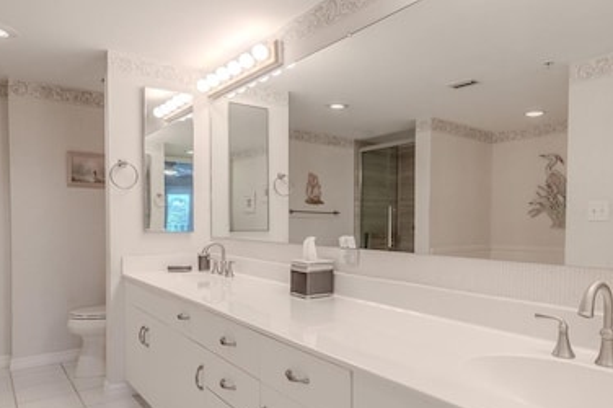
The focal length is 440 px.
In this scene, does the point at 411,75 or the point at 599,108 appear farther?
the point at 411,75

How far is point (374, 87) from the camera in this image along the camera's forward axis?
186 centimetres

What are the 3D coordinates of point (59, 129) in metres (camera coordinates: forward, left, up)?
(3.66, 1.87, 0.55)

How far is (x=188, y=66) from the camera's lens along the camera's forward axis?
3.06m

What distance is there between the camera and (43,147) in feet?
11.8

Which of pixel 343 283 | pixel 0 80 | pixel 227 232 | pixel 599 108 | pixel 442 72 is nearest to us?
pixel 599 108

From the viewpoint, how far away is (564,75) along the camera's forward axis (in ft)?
3.87

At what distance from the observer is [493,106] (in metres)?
1.38

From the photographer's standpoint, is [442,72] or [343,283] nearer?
[442,72]

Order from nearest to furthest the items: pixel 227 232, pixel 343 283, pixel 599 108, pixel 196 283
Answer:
pixel 599 108
pixel 343 283
pixel 196 283
pixel 227 232

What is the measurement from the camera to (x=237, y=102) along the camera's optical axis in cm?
273

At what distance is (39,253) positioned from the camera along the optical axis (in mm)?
3528

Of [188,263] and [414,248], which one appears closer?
[414,248]

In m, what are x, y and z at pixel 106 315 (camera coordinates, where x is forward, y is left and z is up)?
(2.87, 1.25, -0.72)

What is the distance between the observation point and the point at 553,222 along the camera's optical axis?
1168mm

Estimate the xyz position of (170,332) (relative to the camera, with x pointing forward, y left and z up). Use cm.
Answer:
(204, 62, -60)

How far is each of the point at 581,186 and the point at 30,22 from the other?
268cm

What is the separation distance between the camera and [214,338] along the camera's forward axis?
1.62 m

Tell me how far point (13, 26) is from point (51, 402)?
212cm

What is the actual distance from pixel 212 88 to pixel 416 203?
1801 mm

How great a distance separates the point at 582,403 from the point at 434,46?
1229mm

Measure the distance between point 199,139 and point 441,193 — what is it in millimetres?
1952

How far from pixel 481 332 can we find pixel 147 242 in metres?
2.28
